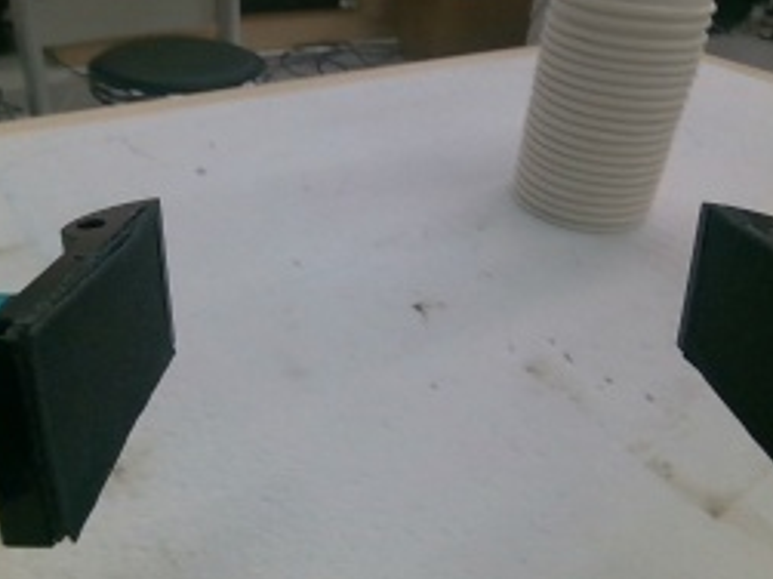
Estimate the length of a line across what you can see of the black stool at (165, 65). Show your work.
Actual span: about 29.6 cm
Endpoints: (89, 76), (254, 54)
Span in the image = sqrt((254 - 89)^2 + (76 - 54)^2) = 166 px
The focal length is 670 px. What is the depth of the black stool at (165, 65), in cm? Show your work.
Depth = focal length * actual span / span in the image = 670 * 29.6 / 166 = 119.5 cm
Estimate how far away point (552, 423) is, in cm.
21.7
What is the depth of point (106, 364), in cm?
8.2
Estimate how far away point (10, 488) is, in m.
0.07
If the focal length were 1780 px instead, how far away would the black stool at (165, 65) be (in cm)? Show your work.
Depth = focal length * actual span / span in the image = 1780 * 29.6 / 166 = 317.4 cm
